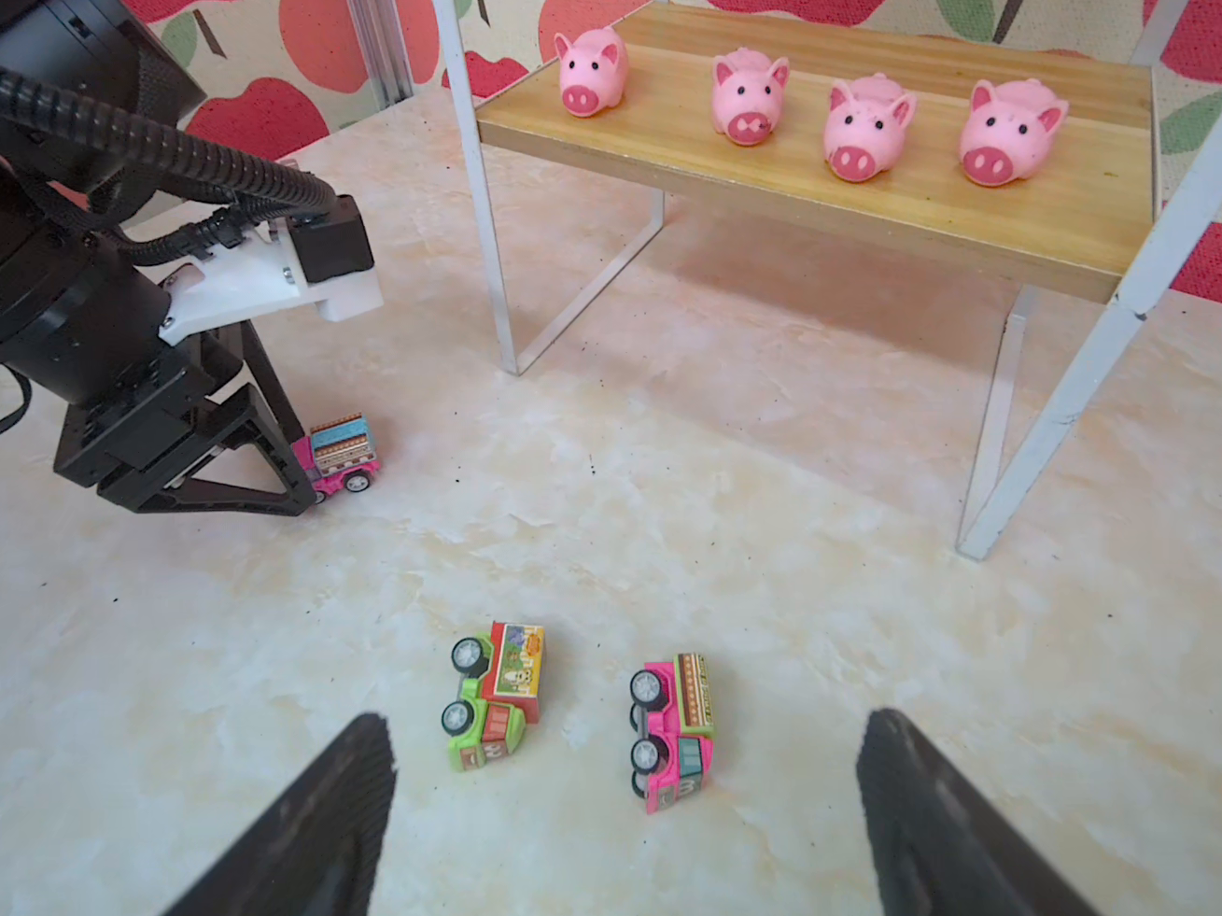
Question: The pink car at (670, 731) and the green car at (496, 694): distance? Report lengths in centimetres. Digits only.
Answer: 7.1

Question: Across, is the pink car at (670, 731) bigger than 1.9 cm? Yes or no?
Answer: Yes

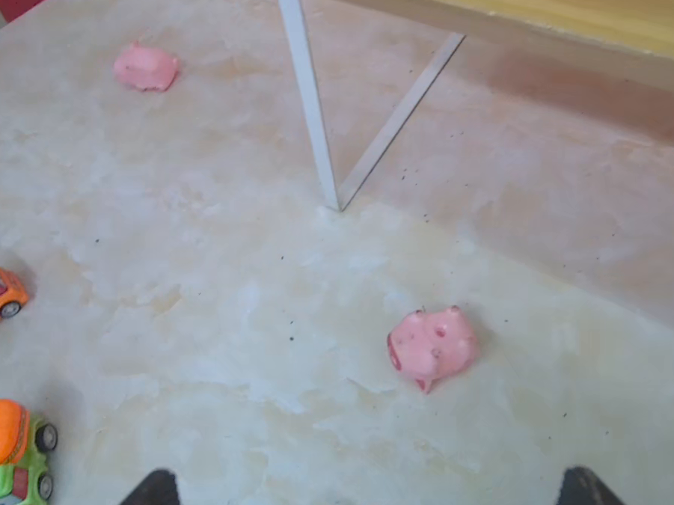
Question: Across, is the pig at (432, 353) bigger than 7.7 cm? Yes or no?
Answer: No

